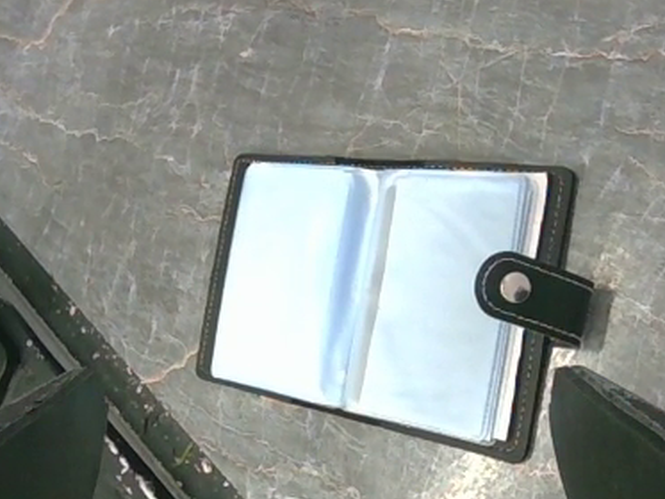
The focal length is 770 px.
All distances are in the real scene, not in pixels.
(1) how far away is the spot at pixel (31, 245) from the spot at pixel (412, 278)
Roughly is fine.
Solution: 0.26 m
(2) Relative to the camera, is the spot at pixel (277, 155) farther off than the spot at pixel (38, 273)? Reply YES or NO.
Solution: NO
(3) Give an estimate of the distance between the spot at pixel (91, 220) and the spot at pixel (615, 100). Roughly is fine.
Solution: 0.28 m
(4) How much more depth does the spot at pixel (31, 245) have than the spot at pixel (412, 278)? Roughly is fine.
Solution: 0.16 m
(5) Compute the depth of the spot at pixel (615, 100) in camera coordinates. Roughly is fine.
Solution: 0.27 m
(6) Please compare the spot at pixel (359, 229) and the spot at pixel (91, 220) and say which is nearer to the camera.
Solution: The spot at pixel (359, 229)
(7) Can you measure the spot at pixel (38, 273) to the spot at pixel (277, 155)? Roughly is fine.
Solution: 0.18 m
